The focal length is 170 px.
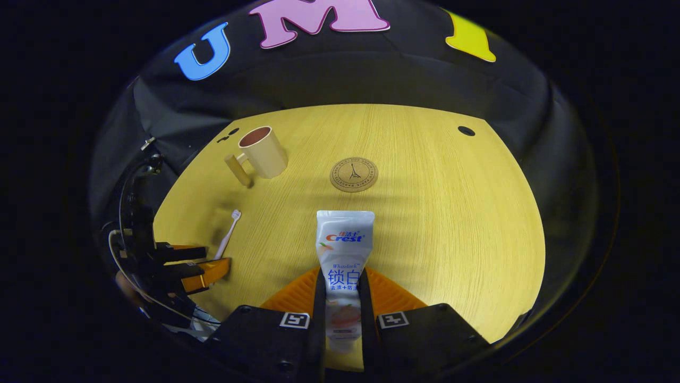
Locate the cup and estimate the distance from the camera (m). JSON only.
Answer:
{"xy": [263, 151], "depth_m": 0.309}

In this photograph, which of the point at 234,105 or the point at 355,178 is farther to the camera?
the point at 234,105

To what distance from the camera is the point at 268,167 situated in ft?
1.12

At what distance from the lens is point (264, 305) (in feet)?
0.25

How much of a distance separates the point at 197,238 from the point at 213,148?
432 mm

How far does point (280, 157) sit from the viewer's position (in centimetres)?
35.3

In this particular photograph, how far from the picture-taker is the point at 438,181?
29.5 cm

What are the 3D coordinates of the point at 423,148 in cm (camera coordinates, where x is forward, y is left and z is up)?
(35.6, -19.6, 12.8)

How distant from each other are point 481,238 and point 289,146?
49.5 cm

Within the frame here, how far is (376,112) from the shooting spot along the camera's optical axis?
1.578 feet

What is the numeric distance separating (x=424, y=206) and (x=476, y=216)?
0.352ft

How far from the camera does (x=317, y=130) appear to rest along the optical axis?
0.46m

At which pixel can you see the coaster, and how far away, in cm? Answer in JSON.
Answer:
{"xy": [354, 175], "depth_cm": 34.1}

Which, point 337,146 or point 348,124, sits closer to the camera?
point 337,146

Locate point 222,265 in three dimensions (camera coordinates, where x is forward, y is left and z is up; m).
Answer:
(0.222, 0.204, -0.135)

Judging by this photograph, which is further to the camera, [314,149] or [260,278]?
[314,149]

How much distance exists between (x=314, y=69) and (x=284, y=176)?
397 millimetres

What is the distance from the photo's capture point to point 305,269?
233mm

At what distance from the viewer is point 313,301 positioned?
0.290 feet

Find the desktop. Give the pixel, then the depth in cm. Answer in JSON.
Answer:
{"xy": [451, 213], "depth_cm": 25.0}

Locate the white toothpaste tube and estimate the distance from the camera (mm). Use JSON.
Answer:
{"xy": [344, 250], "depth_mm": 129}
